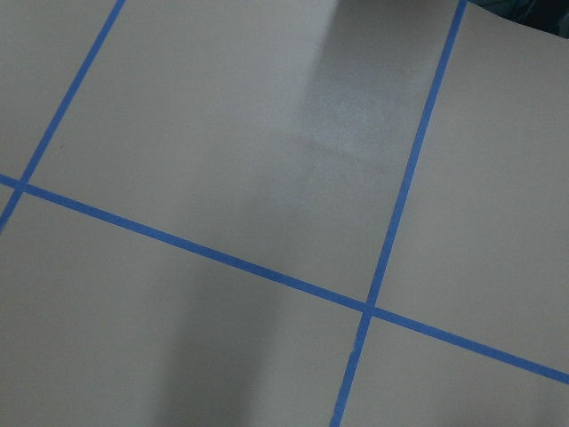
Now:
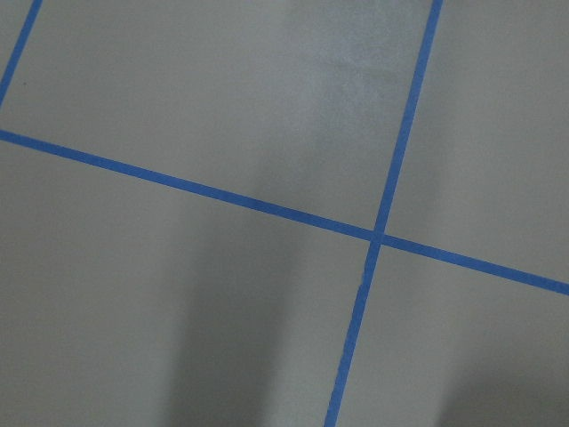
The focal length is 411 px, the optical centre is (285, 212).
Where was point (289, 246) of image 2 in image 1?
[290, 312]
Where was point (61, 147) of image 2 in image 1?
[90, 206]
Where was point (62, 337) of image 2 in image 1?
[73, 385]
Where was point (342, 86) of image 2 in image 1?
[344, 173]
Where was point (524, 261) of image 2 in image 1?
[494, 339]
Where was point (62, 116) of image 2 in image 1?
[94, 178]
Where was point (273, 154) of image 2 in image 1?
[281, 227]
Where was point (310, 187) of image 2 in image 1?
[312, 259]
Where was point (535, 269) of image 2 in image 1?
[504, 346]
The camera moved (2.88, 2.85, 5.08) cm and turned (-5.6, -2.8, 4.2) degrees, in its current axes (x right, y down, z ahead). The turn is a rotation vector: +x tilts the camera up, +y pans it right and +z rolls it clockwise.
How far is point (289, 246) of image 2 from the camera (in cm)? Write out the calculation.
In image 1: (290, 312)
Lens distortion: small
With the camera's turn undone = (290, 312) rotated by (5.6, 2.8, -4.2) degrees = (316, 269)
Shift in x = 316 − 289 = 27 px
Pixels from centre = 316 − 285 = 31 px
Depth = (focal length × move right − pixels from centre × move ahead) ÷ shift = (411 × 2.88 − 31 × 5.08) ÷ 27 = (1183.68 − 157.48) ÷ 27 = 1026.2 ÷ 27 = 38.0 cm
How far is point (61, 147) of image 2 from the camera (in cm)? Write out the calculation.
In image 1: (90, 206)
Lens distortion: small
With the camera's turn undone = (90, 206) rotated by (5.6, 2.8, -4.2) degrees = (112, 180)
Shift in x = 112 − 61 = 51 px
Pixels from centre = 112 − 285 = -173 px
Depth = (focal length × move right − pixels from centre × move ahead) ÷ shift = (411 × 2.88 − (-173) × 5.08) ÷ 51 = (1183.68 − (-878.84)) ÷ 51 = 2062.52 ÷ 51 = 40.4 cm
